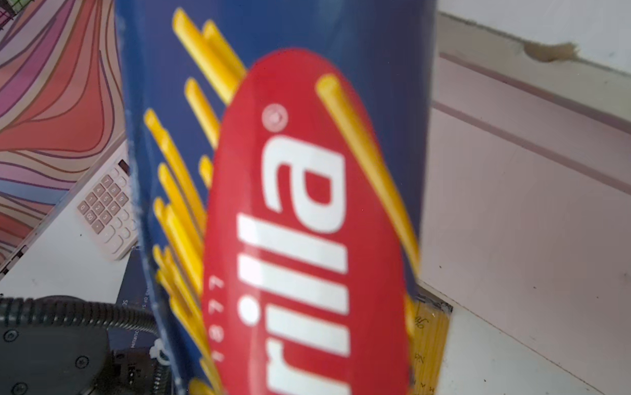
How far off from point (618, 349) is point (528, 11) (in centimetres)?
35.1

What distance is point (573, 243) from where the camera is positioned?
0.381 metres

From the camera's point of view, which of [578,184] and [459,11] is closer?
[459,11]

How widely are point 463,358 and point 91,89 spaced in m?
0.647

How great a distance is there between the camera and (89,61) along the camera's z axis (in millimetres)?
518

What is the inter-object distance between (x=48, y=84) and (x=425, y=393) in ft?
2.078

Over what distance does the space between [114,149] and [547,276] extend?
67.6cm

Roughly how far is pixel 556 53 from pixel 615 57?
0.055ft

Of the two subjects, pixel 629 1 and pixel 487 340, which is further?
pixel 487 340

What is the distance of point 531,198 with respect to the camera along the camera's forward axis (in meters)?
0.403

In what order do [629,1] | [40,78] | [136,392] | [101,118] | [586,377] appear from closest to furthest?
[629,1]
[136,392]
[586,377]
[40,78]
[101,118]

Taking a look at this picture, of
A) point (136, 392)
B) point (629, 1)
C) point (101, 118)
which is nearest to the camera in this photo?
point (629, 1)

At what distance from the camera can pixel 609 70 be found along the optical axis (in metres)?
0.122

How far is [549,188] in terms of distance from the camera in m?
0.407

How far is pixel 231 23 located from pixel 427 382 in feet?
1.354

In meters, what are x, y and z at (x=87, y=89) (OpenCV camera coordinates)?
(-0.372, -0.164, 0.534)

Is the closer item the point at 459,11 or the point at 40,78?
the point at 459,11

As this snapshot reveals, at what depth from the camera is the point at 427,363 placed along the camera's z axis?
0.385 meters

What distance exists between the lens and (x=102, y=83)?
0.550 metres

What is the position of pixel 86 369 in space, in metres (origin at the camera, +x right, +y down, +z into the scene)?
(-0.121, 0.085, 0.170)

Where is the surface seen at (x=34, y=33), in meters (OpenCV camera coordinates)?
(-0.382, -0.209, 0.443)

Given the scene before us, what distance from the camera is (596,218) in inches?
15.39

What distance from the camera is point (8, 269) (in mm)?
500
